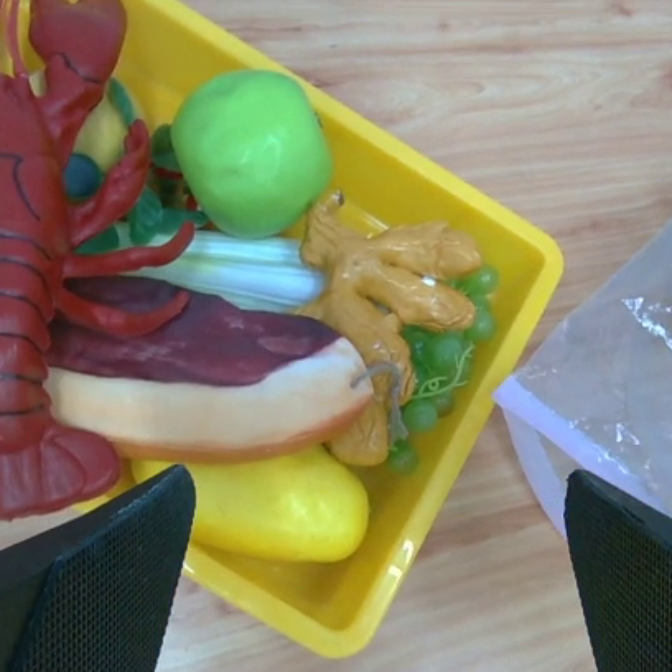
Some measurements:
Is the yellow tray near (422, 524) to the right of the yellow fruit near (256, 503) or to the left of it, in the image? right
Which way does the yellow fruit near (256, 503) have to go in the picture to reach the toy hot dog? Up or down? up
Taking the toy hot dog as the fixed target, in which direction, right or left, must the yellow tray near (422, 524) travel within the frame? left
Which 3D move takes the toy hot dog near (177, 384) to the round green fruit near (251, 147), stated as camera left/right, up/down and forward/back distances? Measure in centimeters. right 2.7cm, up 11.0cm, forward 2.0cm
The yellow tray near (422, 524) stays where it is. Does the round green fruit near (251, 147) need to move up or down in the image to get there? down
